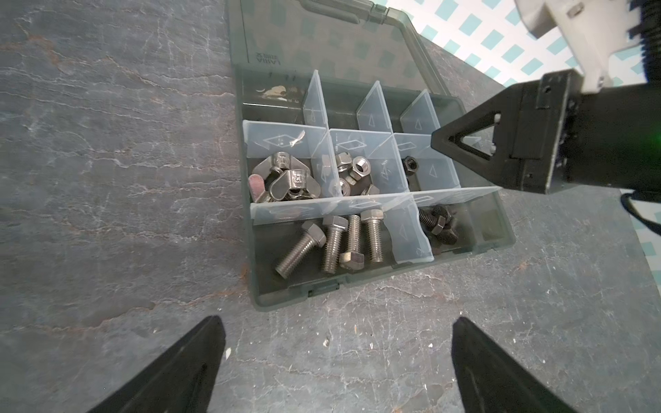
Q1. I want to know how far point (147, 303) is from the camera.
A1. 6.7 inches

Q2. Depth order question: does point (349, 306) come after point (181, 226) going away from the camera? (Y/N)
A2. Y

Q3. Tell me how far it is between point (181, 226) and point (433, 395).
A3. 11.0 inches

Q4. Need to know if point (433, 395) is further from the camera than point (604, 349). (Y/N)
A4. N

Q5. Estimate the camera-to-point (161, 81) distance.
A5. 8.9 inches

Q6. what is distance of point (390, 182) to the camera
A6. 9.7 inches

